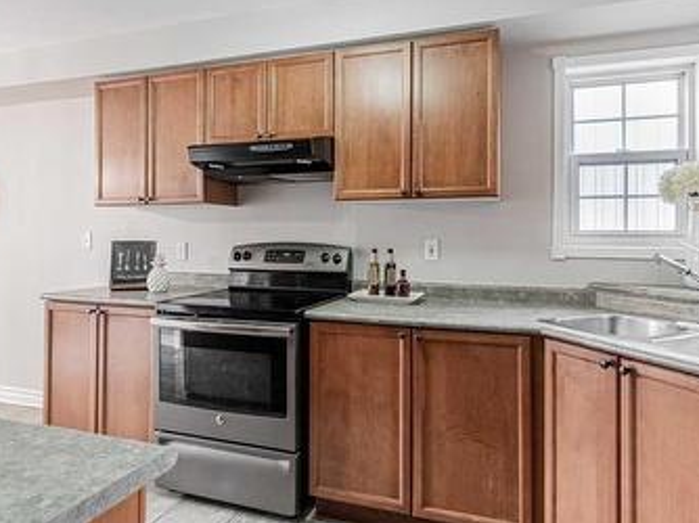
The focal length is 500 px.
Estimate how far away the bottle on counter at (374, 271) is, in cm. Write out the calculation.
Endpoints: (374, 248), (374, 295)
Actual size ≈ 25.4 cm
Size in the image = 295 - 248 = 47 px
Depth = focal length × actual size / size in the image = 500 × 25.4 / 47 = 270.2 cm
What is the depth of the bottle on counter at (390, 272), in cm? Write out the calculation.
Endpoints: (390, 248), (389, 296)
Actual size ≈ 25.6 cm
Size in the image = √((390 - 389)² + (296 - 248)²) = 48 px
Depth = focal length × actual size / size in the image = 500 × 25.6 / 48 = 266.7 cm
